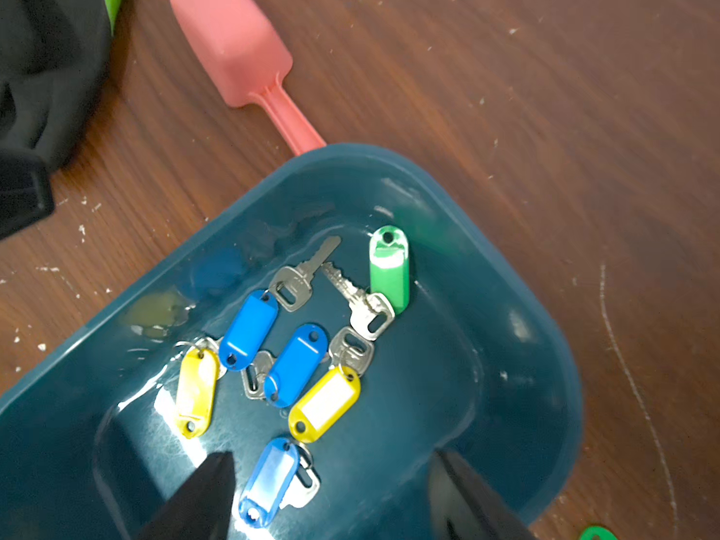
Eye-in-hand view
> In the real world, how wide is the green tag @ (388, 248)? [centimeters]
About 2.2 cm, judging by the image.
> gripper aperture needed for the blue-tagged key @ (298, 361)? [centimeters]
Roughly 2.3 cm.
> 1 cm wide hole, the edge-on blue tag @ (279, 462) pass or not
No
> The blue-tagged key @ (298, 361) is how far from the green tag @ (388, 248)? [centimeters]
Close to 8.3 cm.
